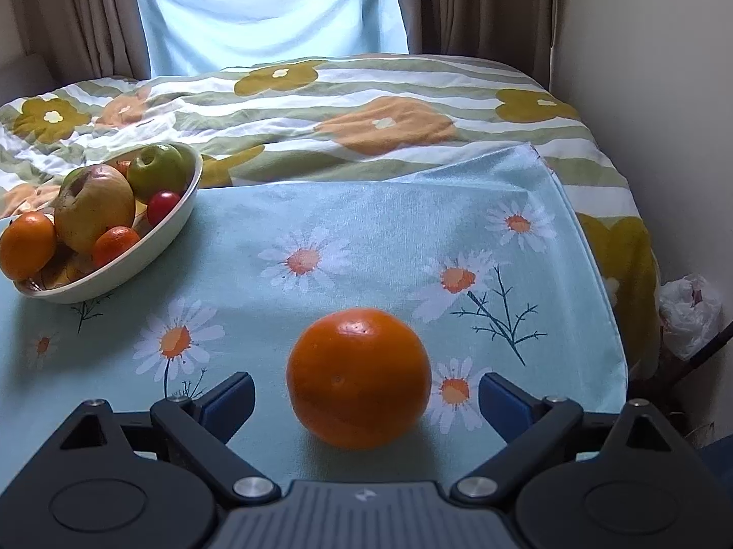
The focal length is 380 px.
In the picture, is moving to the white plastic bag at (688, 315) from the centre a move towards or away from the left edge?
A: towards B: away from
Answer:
B: away from
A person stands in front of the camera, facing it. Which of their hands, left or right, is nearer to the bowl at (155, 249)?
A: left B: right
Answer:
B: right
